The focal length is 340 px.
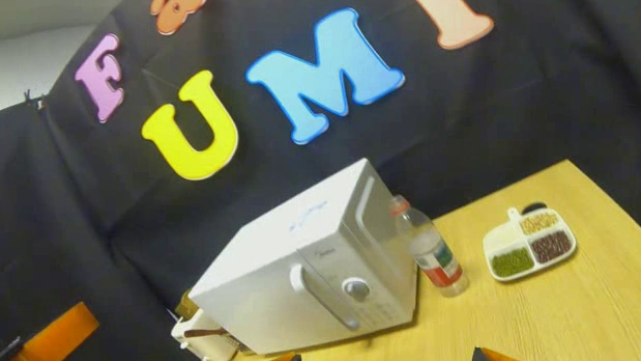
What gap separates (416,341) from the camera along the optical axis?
457 millimetres

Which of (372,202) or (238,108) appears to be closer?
(372,202)

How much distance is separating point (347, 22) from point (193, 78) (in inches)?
19.11

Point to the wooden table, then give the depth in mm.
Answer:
(609,328), 244 mm

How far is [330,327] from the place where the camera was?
544mm

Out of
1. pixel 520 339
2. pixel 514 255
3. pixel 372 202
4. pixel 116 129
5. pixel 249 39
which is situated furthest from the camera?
pixel 116 129

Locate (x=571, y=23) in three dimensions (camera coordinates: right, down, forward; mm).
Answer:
(565, -469, 551)

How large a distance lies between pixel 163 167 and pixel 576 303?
44.30 inches

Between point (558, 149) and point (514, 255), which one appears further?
point (558, 149)

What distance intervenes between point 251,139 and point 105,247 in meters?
0.754

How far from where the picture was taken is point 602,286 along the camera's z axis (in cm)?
30.2

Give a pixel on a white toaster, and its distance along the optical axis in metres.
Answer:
[205, 339], 0.734 metres

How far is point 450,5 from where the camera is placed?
2.296 feet

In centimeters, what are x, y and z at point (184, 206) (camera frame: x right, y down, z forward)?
(-44.6, 8.4, 102.3)

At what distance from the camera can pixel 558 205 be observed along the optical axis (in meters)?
0.507

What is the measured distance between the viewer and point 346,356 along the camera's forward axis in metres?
0.522

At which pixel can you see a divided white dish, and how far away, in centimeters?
(529, 243), 46.3 centimeters

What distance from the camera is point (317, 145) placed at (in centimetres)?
89.7

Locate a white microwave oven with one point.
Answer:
(310,272)

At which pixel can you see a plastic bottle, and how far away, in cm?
(430, 248), 47.6 cm

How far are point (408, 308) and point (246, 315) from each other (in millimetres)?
312

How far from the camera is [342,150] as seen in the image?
2.886ft
